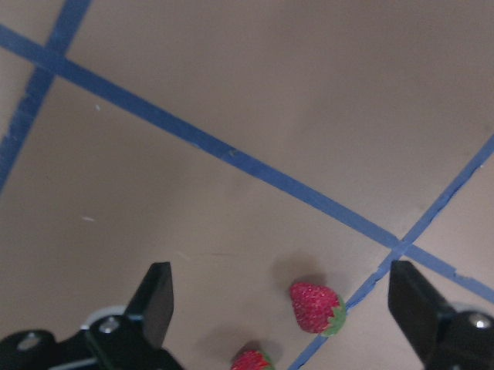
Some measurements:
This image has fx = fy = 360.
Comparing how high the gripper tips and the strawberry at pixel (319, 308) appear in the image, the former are higher.
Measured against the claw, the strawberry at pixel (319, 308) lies right.
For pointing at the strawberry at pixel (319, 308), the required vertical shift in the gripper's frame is down.
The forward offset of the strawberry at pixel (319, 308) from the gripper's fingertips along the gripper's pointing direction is 5.7 centimeters.
